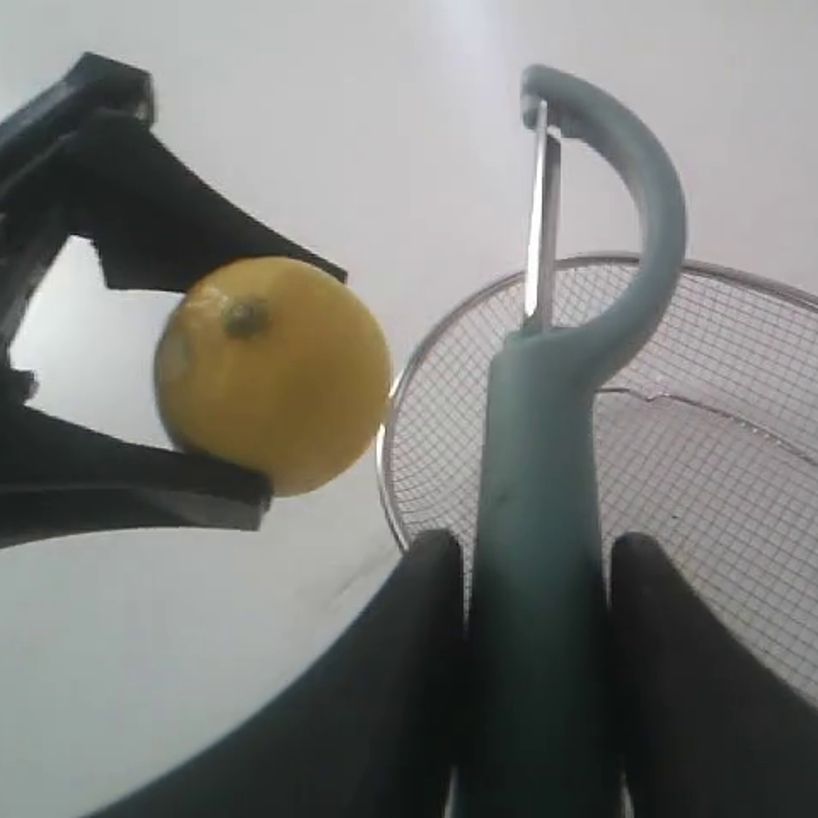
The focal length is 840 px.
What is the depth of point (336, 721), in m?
0.07
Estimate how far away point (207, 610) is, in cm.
44.7
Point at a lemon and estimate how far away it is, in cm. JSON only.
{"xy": [270, 357], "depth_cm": 19.1}
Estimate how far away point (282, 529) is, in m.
0.46
